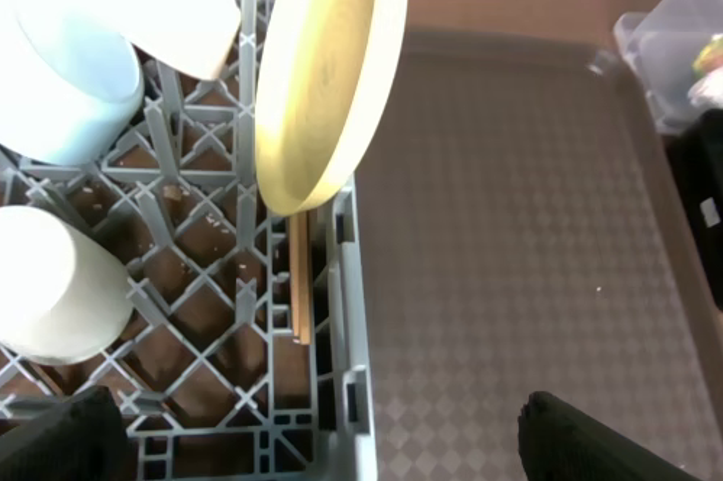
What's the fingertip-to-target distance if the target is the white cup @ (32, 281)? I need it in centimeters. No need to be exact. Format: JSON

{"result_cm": 17}

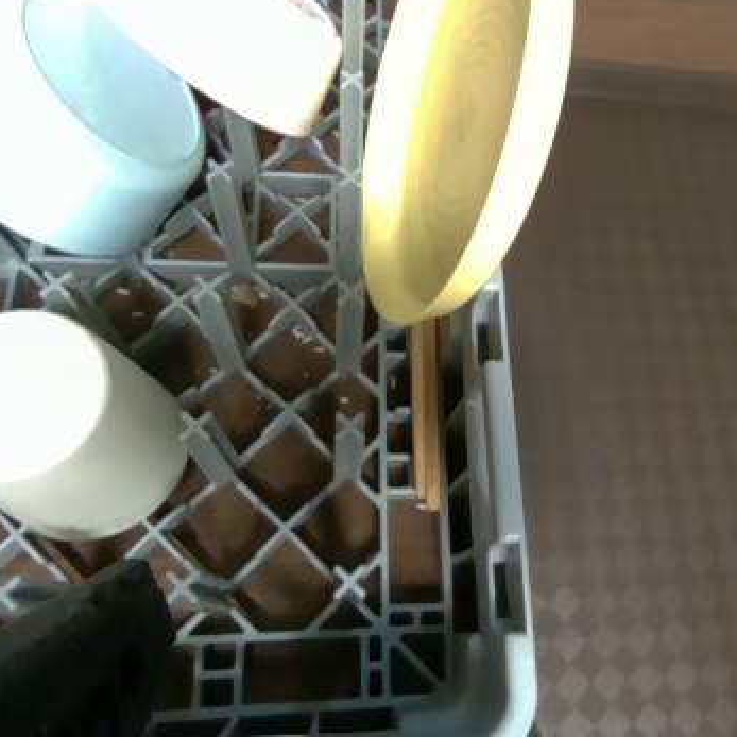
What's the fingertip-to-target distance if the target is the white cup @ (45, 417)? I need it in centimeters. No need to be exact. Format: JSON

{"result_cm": 18}

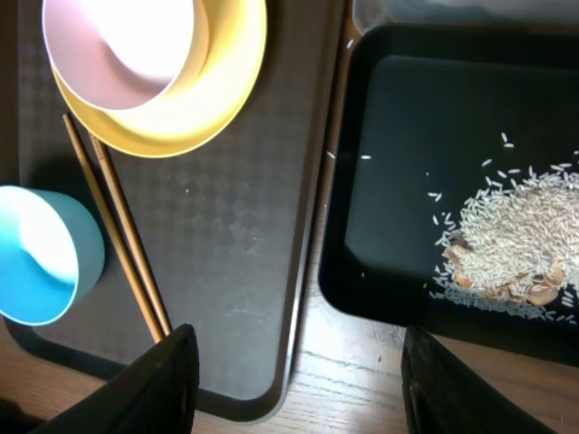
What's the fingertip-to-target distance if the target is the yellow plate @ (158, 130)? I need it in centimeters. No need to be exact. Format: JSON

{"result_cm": 27}

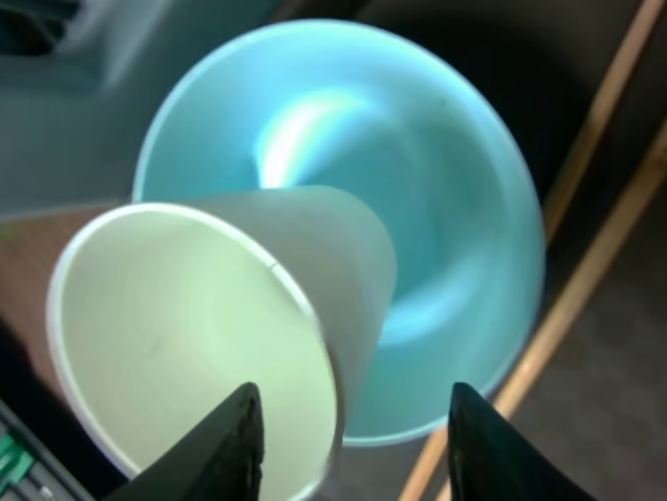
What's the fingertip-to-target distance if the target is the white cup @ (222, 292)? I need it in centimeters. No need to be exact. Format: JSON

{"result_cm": 7}

